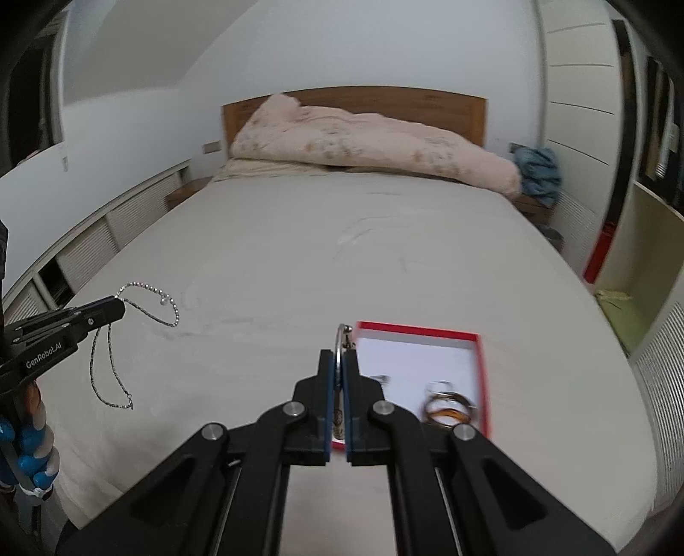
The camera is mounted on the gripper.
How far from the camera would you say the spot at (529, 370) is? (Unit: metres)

Approx. 0.355 m

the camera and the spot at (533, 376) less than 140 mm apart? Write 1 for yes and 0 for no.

0

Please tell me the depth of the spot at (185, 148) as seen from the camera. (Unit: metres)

Approx. 1.713 m

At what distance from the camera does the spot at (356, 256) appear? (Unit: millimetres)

Approx. 658 mm

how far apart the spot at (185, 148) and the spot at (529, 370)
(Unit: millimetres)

Approx. 2496 mm

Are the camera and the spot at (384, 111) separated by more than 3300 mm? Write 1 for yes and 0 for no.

0

